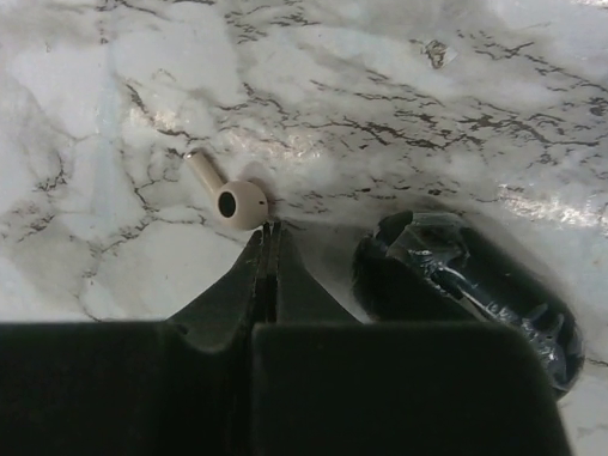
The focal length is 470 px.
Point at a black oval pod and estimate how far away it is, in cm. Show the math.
Location: (426, 267)
Endpoints: (361, 243), (581, 336)
Size in the image = √((581 - 361)² + (336 - 243)²) = 239 px
True size ≈ 6.0 cm
Distance from the camera = focal length × true size / size in the image = 470 × 6.0 / 239 = 11.8 cm
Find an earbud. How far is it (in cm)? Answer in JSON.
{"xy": [239, 205], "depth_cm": 14.4}
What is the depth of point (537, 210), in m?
0.128
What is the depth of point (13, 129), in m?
0.167
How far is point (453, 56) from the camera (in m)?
0.120
